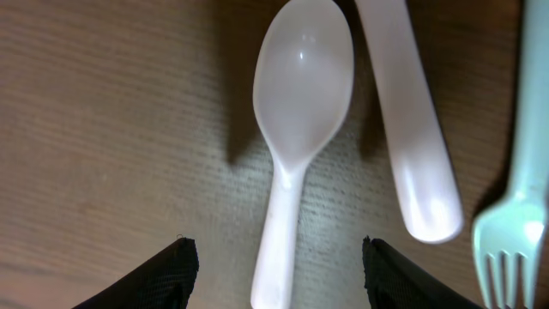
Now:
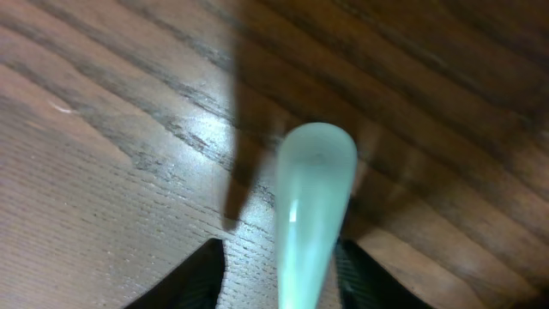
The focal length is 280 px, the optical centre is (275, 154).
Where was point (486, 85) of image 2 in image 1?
out of view
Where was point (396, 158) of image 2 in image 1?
out of view
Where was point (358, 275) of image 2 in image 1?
on the gripper
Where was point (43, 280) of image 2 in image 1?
[220, 179]
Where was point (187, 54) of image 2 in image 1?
out of view
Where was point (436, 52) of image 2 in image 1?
out of view
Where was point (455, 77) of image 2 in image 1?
out of view
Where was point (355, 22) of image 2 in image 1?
out of view
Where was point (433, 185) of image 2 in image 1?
out of view
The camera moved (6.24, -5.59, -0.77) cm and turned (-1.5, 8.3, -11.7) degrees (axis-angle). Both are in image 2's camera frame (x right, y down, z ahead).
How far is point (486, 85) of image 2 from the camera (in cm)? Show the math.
In image 1: out of view, so can't triangulate
Estimated depth ≈ 7.1 cm
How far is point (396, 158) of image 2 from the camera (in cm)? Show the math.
In image 1: out of view, so can't triangulate
Estimated depth ≈ 8.3 cm
